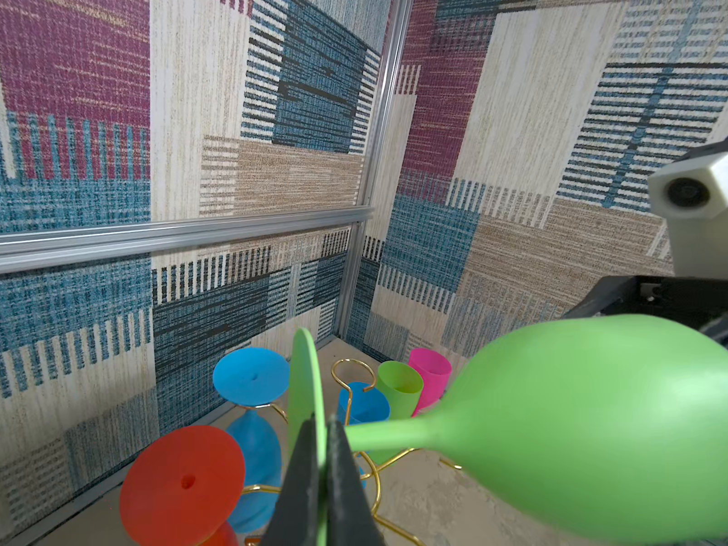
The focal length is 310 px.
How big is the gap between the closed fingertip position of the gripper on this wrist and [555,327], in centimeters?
11.1

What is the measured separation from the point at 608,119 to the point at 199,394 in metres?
0.91

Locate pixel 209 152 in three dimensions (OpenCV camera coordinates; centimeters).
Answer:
(-23.8, -17.2, 43.6)

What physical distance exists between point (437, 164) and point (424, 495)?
2.122 ft

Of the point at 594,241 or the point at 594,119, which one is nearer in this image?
the point at 594,119

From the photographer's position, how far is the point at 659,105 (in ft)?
1.85

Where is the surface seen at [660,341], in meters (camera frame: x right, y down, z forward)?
(0.116, 0.025, 0.140)

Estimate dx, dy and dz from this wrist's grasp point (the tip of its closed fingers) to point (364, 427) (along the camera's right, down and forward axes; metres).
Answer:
(0.013, 0.005, 0.020)

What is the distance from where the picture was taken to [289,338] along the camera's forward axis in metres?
0.80

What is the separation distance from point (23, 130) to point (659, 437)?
493mm

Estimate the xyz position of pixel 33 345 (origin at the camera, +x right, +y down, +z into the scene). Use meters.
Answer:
(-0.409, 0.085, 0.329)

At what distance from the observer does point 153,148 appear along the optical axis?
14.47 inches

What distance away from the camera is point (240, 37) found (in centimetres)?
41.4

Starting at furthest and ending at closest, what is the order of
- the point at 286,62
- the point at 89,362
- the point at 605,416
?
the point at 286,62, the point at 89,362, the point at 605,416

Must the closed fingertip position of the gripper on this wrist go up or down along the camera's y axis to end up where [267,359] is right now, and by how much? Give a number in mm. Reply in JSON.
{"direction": "down", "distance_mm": 38}

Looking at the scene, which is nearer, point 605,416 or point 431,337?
point 605,416

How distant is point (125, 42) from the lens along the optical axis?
0.996 ft

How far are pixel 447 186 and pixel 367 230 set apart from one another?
0.25 metres

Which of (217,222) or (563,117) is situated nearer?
(217,222)

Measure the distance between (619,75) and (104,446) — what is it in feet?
3.39

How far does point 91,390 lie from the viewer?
407 mm

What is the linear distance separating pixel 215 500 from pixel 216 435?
4.5cm

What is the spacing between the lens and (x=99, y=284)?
1.222ft

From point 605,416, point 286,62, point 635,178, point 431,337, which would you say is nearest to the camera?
point 605,416

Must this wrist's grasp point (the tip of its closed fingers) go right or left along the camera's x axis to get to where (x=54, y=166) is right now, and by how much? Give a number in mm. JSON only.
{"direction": "left", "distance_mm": 325}

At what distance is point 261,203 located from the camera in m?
0.57

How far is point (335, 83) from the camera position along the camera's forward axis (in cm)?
62.1
